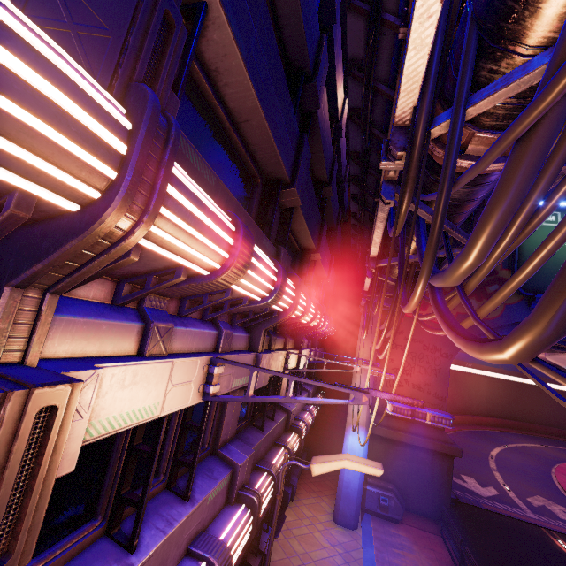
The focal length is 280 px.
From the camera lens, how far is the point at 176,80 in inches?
119

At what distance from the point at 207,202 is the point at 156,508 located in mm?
4366

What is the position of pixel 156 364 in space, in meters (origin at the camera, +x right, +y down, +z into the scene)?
(-1.36, 0.88, 3.03)

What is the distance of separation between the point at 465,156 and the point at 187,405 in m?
4.75

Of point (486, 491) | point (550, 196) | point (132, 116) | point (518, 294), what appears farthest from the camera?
point (486, 491)

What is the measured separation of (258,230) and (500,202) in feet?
12.6

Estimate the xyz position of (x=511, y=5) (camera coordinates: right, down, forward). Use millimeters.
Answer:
(1772, -2149, 2193)

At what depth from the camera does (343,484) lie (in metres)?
13.5

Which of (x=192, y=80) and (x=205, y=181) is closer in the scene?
(x=205, y=181)

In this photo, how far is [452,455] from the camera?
1541 cm

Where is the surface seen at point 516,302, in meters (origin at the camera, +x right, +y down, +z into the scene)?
(13.88, 1.18, 16.80)

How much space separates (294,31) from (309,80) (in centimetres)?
127

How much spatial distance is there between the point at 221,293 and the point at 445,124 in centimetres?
323

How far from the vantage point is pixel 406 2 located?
504cm

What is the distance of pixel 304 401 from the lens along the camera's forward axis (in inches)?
148

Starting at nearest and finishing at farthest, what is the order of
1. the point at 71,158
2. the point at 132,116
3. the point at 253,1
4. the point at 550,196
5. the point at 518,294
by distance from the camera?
1. the point at 71,158
2. the point at 132,116
3. the point at 550,196
4. the point at 253,1
5. the point at 518,294

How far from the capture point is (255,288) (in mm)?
4219

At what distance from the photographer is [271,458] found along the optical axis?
8070mm

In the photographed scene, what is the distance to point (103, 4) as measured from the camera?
1.62m

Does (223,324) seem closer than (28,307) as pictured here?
No

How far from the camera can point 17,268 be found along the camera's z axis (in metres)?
1.68

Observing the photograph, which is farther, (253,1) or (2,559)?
(253,1)

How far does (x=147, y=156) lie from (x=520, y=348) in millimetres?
2708
